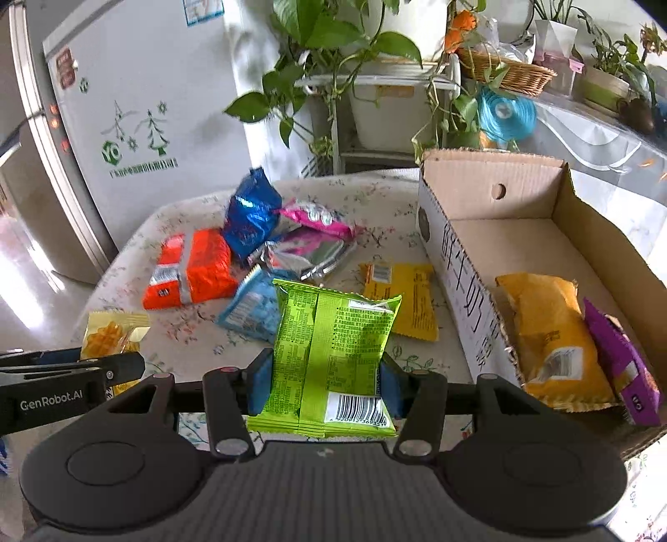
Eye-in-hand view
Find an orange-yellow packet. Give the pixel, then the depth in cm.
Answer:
550,338, 14 cm
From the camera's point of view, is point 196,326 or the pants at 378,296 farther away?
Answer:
This photo doesn't show any pants.
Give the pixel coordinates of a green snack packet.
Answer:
334,350
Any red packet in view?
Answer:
yes
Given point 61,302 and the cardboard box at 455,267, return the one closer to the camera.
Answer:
It looks like the cardboard box at 455,267 is nearer.
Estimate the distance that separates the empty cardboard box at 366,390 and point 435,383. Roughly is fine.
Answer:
I can't find the empty cardboard box in this picture.
